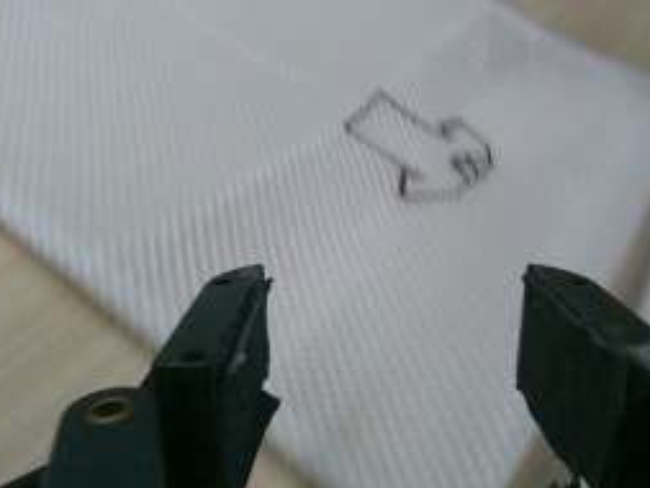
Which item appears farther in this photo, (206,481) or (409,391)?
(409,391)

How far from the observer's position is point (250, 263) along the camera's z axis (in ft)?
0.629

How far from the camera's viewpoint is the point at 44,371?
0.161m

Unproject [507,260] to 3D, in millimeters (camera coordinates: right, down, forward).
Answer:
(69, 6, 208)

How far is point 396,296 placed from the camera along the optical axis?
0.192 m

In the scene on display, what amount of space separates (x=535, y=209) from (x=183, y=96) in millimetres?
157

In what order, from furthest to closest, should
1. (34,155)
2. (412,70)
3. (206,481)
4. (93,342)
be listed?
(412,70) > (34,155) > (93,342) > (206,481)

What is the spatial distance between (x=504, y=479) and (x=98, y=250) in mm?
147

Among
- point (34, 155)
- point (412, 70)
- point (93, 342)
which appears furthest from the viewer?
point (412, 70)

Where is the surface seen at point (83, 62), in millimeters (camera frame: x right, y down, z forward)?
(-107, -80, 255)

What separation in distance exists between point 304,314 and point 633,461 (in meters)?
0.122

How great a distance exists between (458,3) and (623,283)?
0.659 feet

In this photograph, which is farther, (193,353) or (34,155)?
(34,155)

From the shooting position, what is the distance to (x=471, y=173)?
0.775 ft

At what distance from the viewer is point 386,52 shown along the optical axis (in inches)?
11.33

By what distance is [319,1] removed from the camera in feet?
1.041

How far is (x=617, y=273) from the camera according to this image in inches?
8.43

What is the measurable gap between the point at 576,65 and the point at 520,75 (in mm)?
40

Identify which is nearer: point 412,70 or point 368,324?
point 368,324

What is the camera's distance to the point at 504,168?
241mm

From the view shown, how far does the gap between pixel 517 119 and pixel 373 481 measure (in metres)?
0.187

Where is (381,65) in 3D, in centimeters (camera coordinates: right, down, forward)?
(2.8, -8.8, 27.9)

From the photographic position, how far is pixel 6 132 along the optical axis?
21.9 centimetres
